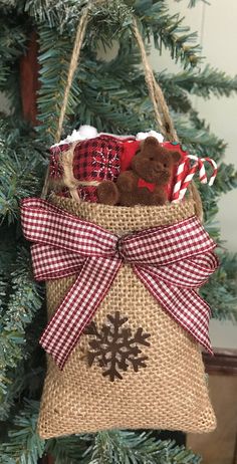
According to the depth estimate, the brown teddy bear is 43.1 cm from the camera.
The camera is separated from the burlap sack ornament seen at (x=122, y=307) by 43.8 cm.
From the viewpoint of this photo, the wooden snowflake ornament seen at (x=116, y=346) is 43.7 cm away.
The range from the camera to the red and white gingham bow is 43.7 cm.
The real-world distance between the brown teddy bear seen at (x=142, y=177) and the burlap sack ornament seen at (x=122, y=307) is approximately 7.5 cm.
